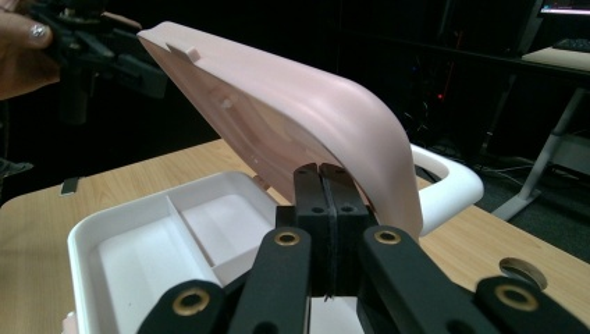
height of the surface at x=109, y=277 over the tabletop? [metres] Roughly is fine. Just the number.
0.11

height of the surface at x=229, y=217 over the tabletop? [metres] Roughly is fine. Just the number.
0.11

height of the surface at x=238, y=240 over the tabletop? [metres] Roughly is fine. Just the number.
0.11

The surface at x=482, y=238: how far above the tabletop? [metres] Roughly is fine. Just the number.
0.00

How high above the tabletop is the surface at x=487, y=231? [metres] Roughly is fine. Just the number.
0.00

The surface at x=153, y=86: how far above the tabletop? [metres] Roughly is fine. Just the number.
0.23

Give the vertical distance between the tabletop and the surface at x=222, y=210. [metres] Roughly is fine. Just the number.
0.11

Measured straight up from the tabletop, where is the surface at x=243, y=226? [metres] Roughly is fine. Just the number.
0.11

